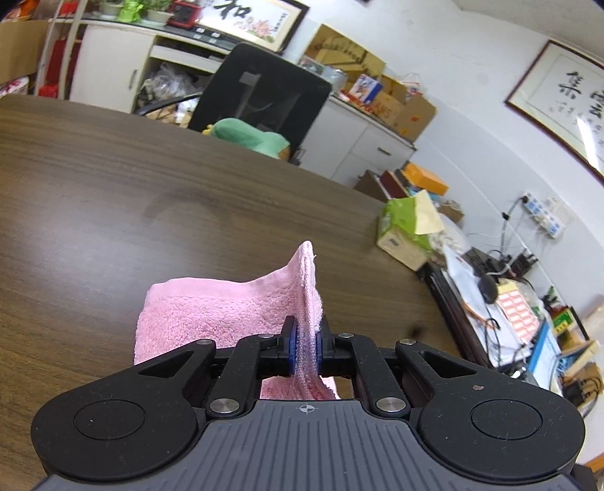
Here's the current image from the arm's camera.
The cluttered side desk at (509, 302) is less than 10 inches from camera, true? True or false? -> false
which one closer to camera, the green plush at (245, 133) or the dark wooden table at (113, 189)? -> the dark wooden table
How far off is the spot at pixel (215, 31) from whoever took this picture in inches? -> 48.9 inches
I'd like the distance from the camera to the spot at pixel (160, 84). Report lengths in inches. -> 41.9 inches
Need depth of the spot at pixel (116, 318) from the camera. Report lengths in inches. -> 7.3 inches
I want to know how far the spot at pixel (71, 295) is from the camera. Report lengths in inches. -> 6.6 inches
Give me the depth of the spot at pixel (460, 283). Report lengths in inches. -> 18.6 inches
